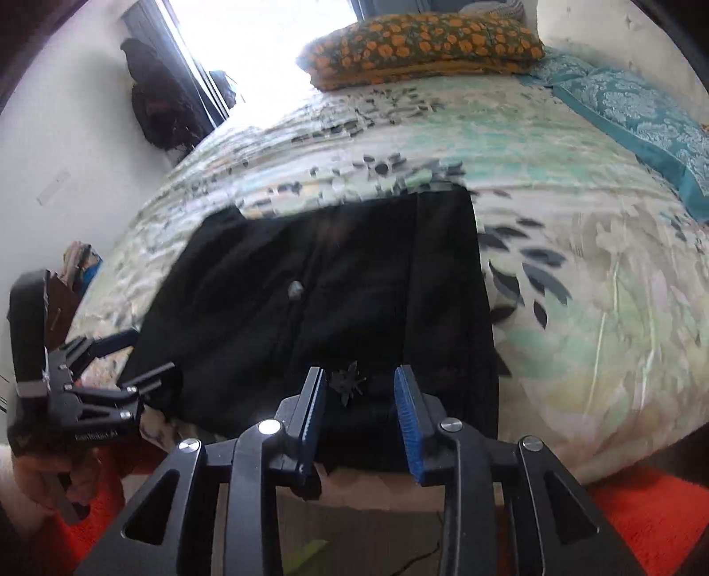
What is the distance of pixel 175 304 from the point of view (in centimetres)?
22.0

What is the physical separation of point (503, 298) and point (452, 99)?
0.66 meters

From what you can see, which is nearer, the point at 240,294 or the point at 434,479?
the point at 434,479

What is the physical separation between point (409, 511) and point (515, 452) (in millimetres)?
128

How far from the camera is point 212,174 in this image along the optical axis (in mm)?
571

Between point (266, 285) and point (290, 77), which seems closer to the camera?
point (266, 285)

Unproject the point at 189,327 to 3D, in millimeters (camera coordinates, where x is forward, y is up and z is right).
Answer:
(200, -20, -143)

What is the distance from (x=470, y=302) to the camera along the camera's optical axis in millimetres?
145

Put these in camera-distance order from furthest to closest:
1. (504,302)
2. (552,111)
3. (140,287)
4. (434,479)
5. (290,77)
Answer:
(290,77)
(552,111)
(140,287)
(504,302)
(434,479)

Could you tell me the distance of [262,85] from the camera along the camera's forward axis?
2.30m

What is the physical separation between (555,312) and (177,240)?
21.51 inches

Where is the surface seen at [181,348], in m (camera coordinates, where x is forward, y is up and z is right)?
(0.191, -0.037, -0.147)

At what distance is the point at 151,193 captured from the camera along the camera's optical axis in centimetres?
178.2

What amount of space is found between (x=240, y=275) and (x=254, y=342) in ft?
0.21

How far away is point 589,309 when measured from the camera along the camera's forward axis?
0.527 ft

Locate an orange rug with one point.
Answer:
[656, 523]

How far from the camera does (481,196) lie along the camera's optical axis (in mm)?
271

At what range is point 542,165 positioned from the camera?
0.29 metres
